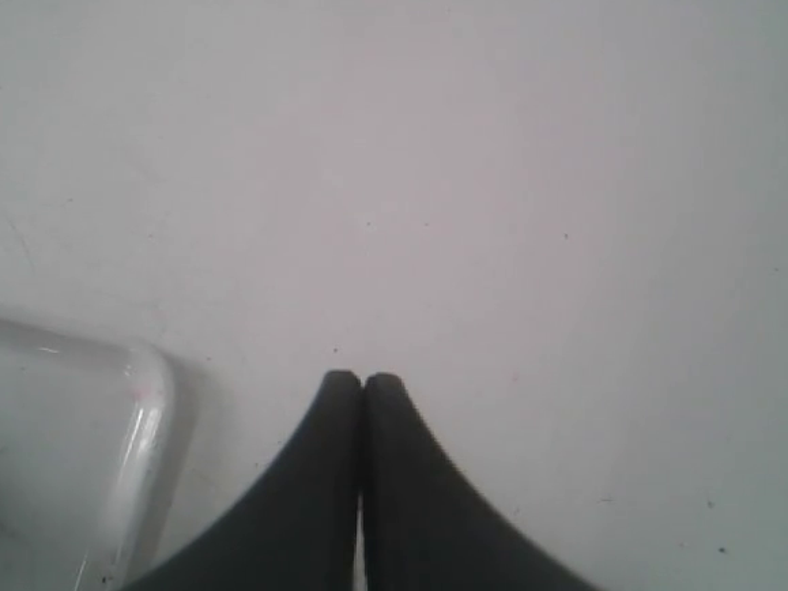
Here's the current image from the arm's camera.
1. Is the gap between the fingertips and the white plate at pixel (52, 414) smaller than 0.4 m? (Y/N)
Y
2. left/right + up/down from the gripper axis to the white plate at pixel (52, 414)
0.135 m to the left and 0.101 m down
